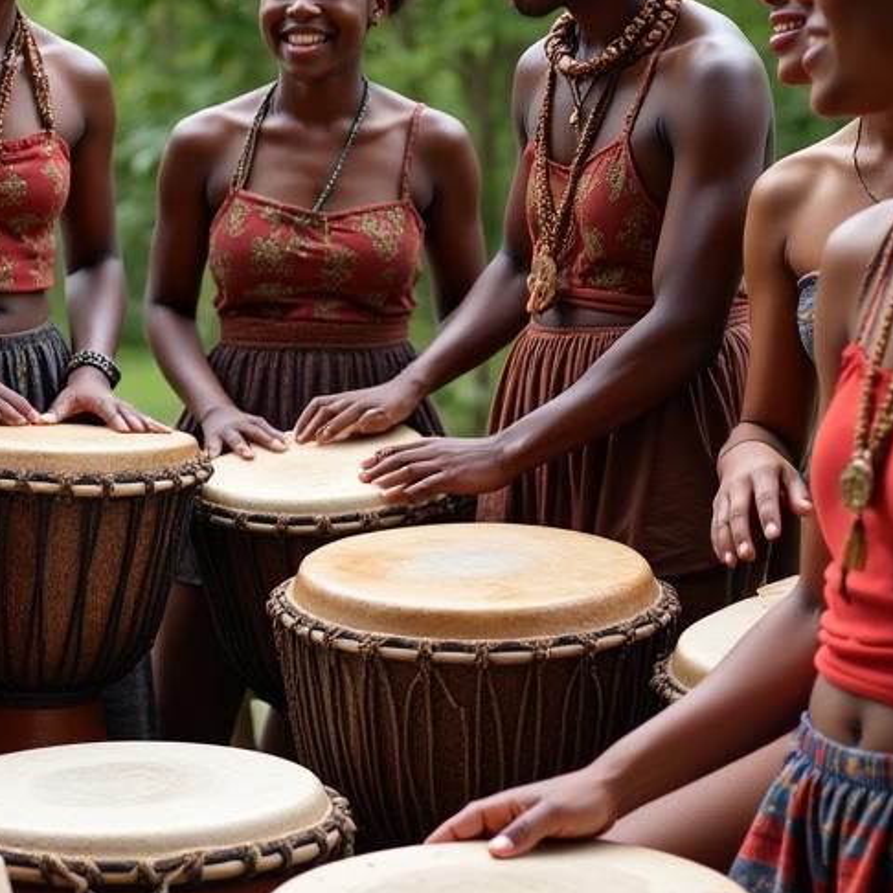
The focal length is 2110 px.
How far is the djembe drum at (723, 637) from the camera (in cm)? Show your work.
Edge pixels: (666, 702), (793, 576)
True size ≈ 28.8 cm
Apparent size = √((793 − 666)² + (702 − 576)²) = 179 px
Depth = focal length × true size / apparent size = 2110 × 28.8 / 179 = 339.5 cm
